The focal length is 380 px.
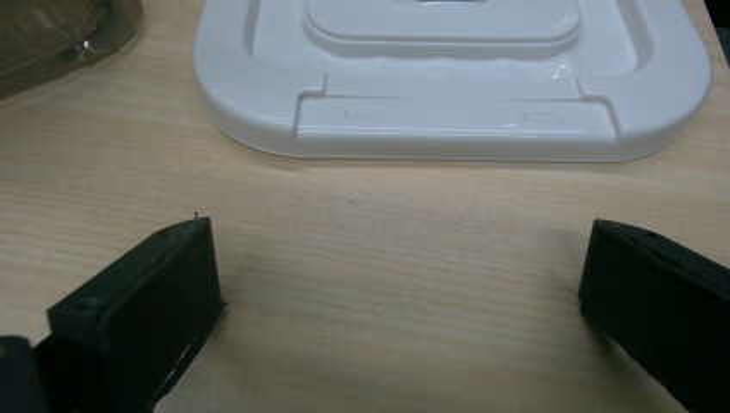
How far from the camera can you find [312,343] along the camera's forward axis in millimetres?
91

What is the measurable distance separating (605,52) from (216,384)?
0.156m

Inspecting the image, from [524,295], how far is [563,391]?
23mm

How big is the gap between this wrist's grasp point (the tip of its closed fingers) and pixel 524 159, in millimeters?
45

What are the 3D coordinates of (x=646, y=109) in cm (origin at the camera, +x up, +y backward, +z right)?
(2.8, -10.8, 8.2)

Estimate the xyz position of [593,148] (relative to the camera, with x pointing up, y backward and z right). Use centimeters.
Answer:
(1.7, -10.9, 6.7)

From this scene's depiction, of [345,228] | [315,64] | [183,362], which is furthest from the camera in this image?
[315,64]

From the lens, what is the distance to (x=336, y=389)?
0.086 m

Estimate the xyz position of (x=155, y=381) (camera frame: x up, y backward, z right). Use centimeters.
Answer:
(-2.8, -6.0, -3.4)

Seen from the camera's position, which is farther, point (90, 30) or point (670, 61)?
point (90, 30)

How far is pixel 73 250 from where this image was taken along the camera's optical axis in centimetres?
10.1

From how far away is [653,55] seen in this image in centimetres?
11.7

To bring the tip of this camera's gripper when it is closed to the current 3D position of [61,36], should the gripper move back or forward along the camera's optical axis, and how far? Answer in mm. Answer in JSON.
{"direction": "forward", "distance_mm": 22}

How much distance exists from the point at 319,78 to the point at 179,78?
0.054 metres

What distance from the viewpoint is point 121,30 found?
0.455ft

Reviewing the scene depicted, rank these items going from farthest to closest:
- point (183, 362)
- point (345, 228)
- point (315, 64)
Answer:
point (315, 64) > point (345, 228) > point (183, 362)

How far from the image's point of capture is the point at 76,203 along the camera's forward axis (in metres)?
0.108

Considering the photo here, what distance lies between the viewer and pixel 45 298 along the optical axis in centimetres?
9.5

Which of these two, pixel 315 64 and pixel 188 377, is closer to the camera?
pixel 188 377

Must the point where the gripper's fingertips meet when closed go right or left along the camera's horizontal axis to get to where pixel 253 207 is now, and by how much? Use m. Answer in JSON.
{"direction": "left", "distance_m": 0.041}

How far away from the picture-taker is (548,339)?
0.300 ft

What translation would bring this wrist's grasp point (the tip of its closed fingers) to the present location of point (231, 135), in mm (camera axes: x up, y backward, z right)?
(28, -2, -50)

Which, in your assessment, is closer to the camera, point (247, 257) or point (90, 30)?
point (247, 257)

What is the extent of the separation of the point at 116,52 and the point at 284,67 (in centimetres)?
6.6

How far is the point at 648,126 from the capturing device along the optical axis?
0.347 ft

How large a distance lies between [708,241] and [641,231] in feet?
0.169

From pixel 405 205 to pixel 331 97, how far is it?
40 mm
